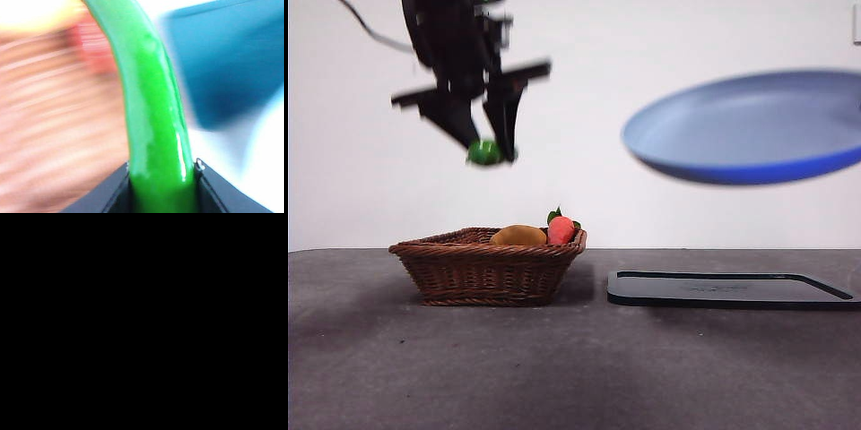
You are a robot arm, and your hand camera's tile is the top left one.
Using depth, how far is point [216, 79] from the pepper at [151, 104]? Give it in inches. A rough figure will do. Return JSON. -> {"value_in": 10}
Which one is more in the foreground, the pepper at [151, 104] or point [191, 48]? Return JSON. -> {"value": "pepper at [151, 104]"}
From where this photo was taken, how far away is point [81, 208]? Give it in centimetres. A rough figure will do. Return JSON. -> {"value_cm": 9}
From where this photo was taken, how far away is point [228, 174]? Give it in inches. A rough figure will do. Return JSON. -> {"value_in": 13}
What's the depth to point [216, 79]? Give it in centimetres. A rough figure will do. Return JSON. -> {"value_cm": 35}
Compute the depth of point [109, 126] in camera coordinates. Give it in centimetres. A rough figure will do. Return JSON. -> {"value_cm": 32}
